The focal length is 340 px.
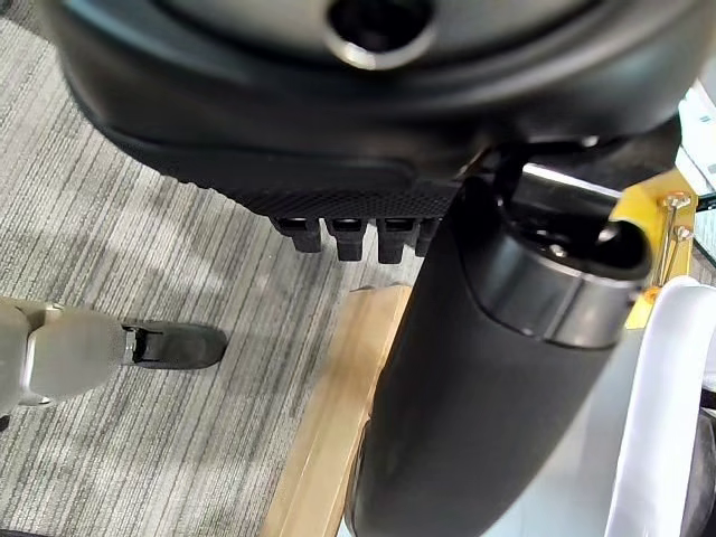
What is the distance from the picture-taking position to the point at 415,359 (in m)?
0.074

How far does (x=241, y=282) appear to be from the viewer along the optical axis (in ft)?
1.698

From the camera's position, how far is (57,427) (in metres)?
0.422

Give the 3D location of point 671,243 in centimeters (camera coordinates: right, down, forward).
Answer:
(65.0, -8.6, 74.3)

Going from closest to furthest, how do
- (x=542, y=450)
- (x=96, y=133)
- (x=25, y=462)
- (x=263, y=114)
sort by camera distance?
1. (x=263, y=114)
2. (x=542, y=450)
3. (x=25, y=462)
4. (x=96, y=133)

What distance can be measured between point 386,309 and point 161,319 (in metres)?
0.317

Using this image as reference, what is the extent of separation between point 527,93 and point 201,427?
0.565m

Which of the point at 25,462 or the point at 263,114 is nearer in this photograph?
the point at 263,114

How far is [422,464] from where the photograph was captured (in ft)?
0.258

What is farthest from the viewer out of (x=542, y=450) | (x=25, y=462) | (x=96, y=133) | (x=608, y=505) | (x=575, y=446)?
(x=96, y=133)

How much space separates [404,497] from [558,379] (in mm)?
51

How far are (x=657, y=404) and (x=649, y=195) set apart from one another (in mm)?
770

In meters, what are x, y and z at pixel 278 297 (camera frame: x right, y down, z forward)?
(-0.156, 0.024, 0.538)

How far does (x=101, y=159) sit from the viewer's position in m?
0.470

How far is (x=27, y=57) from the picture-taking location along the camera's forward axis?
440 mm

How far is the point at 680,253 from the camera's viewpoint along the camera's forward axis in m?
0.746

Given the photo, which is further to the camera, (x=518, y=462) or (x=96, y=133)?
(x=96, y=133)

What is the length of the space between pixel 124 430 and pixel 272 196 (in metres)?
0.513

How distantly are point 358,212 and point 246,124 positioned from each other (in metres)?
0.066

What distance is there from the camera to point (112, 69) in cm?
4.5

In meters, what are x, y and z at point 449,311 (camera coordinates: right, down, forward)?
(0.014, 0.006, 0.066)

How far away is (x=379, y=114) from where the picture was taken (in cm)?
4.9

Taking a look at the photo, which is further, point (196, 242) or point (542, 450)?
point (196, 242)
